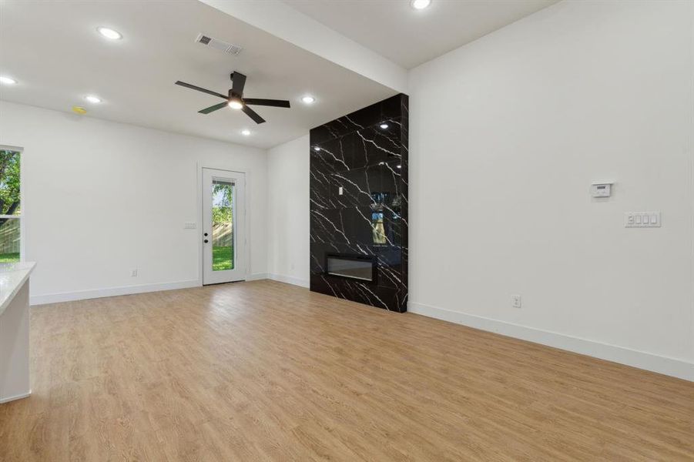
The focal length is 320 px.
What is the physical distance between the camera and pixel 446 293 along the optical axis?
156 inches

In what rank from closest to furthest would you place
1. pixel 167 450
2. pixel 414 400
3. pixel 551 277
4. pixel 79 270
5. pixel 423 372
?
pixel 167 450
pixel 414 400
pixel 423 372
pixel 551 277
pixel 79 270

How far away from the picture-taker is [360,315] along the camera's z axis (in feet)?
13.9

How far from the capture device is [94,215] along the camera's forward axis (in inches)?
207

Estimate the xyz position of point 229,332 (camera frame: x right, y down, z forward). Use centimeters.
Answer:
(-130, 112, 353)

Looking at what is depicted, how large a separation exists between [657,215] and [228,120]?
18.2ft

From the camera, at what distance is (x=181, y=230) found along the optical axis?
6.14 meters

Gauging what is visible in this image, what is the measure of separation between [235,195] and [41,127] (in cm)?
314

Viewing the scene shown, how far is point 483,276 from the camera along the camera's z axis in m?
3.62

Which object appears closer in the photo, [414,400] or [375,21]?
[414,400]

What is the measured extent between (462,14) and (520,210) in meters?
2.09

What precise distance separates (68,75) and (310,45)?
9.82ft

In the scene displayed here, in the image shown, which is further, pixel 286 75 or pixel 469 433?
pixel 286 75

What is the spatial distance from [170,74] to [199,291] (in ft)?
12.0

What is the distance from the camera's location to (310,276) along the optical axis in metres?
5.98

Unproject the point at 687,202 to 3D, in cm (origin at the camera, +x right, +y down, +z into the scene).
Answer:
(258, -22, 242)

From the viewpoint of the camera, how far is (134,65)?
3.59 meters

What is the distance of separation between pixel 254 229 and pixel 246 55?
4355 millimetres

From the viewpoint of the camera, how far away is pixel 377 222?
4.69 m

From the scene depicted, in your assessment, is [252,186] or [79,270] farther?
[252,186]

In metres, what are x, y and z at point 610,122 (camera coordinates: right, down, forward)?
(2.29, -0.94, 2.77)

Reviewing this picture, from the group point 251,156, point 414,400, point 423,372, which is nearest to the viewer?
point 414,400

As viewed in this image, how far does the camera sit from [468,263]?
3.76 metres
